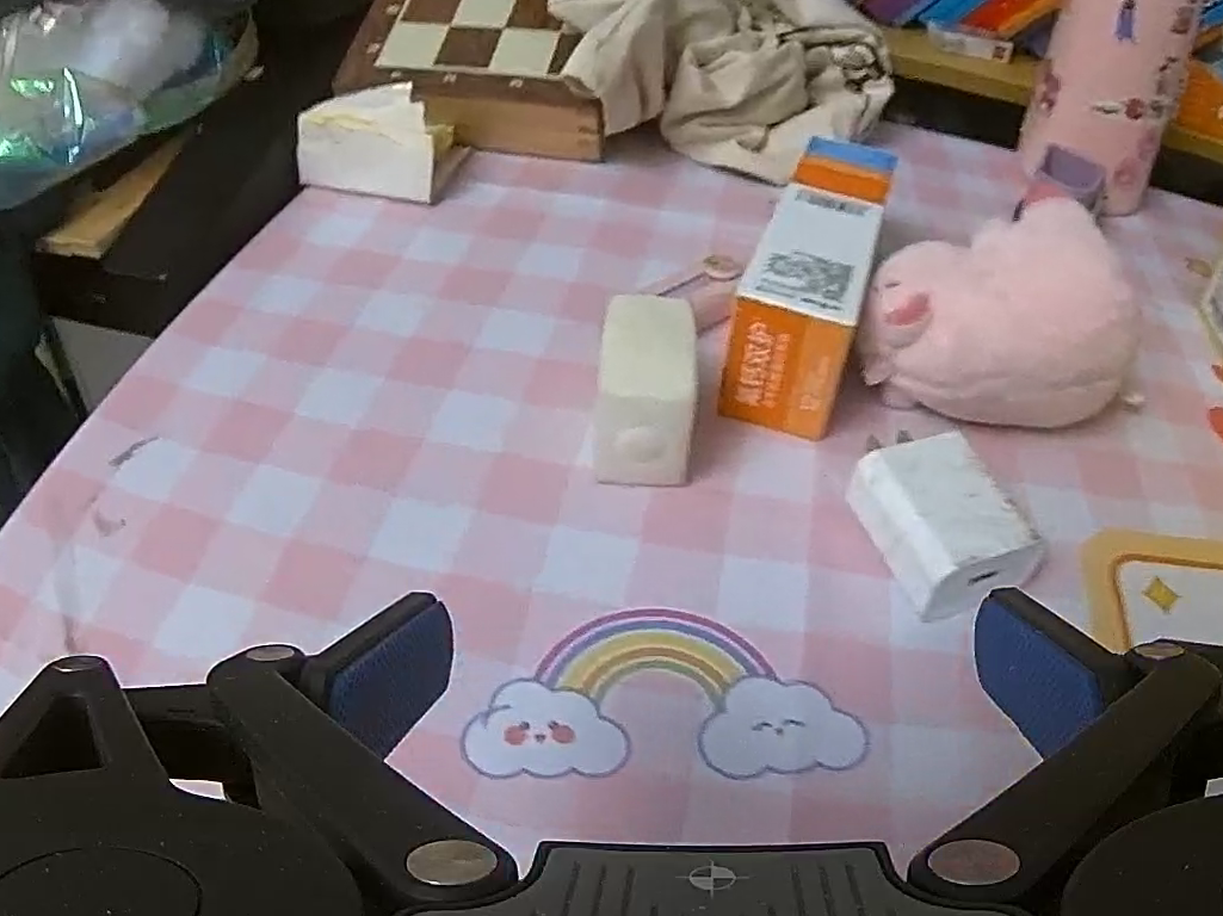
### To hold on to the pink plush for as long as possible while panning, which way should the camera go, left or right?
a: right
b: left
a

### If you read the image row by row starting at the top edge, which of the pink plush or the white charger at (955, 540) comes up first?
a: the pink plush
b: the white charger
a

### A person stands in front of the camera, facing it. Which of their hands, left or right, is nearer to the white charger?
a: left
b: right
a

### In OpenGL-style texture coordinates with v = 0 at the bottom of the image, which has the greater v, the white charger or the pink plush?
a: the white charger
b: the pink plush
b

